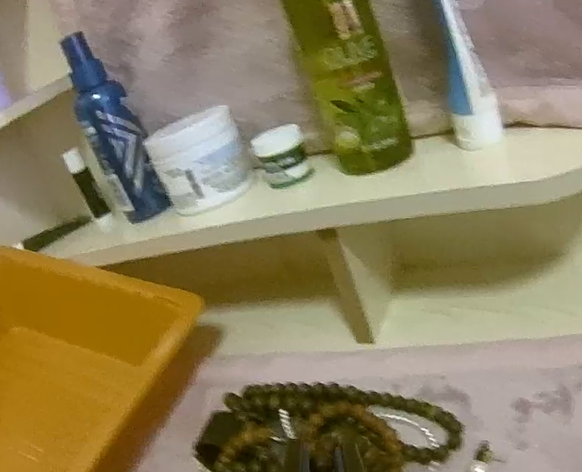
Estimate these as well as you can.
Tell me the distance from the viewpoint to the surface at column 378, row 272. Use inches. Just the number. 13.9
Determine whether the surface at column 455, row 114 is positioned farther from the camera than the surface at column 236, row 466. yep
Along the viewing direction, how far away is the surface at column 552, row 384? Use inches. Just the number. 9.5
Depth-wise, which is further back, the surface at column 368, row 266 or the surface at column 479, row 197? surface at column 368, row 266
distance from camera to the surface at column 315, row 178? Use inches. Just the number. 13.2
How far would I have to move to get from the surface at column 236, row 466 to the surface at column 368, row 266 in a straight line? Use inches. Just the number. 6.0
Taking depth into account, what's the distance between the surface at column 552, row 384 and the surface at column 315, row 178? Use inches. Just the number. 7.2
